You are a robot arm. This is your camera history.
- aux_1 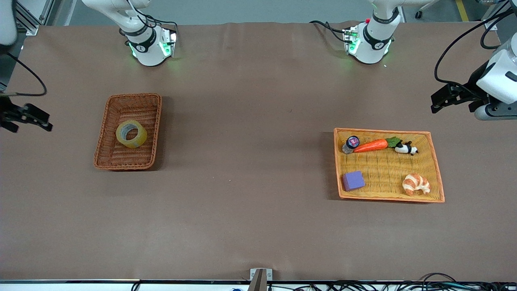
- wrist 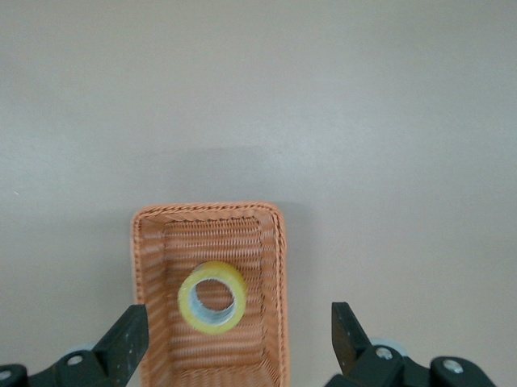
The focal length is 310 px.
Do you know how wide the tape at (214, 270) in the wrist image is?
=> ~11.5 centimetres.
